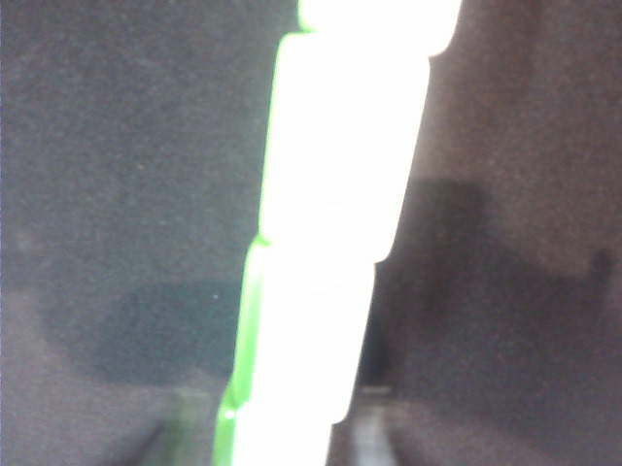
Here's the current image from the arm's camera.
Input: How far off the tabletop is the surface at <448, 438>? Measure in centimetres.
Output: It's 0.0 cm up.
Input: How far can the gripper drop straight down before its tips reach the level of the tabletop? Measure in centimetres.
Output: The tips are 3.7 cm up.
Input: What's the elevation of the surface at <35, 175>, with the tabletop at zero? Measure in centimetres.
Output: Its height is 0.0 cm.
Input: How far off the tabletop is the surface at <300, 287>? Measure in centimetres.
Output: Its height is 4.4 cm.
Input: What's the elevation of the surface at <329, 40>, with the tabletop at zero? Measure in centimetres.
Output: It's 4.3 cm up.
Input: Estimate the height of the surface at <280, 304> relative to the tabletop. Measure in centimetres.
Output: It's 4.5 cm up.
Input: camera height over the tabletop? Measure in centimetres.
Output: The camera is at 11.5 cm.
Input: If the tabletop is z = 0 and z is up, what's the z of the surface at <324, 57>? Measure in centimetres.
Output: Its height is 4.3 cm.
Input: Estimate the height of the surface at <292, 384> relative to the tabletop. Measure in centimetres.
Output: It's 4.5 cm up.
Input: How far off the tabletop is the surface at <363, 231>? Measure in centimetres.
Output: It's 4.4 cm up.
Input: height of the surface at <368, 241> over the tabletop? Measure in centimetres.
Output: It's 4.4 cm up.
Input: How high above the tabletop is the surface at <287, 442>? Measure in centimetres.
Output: It's 4.5 cm up.
